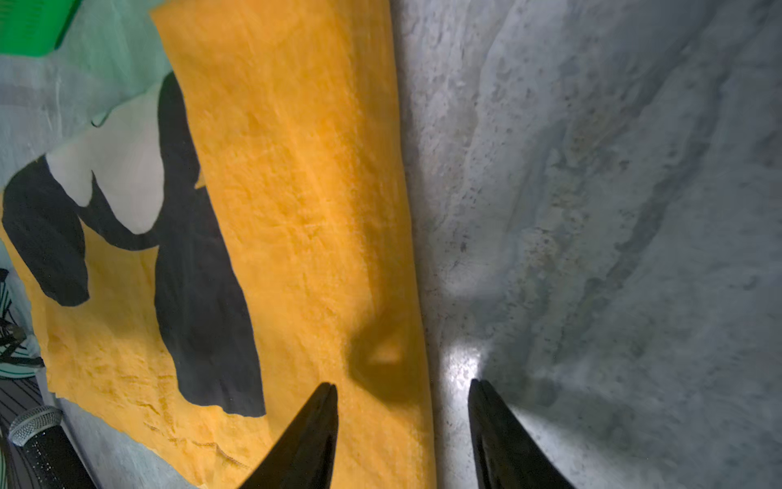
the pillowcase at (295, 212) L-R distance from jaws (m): 0.037 left
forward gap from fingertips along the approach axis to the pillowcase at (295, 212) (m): 0.033
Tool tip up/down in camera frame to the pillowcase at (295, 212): up
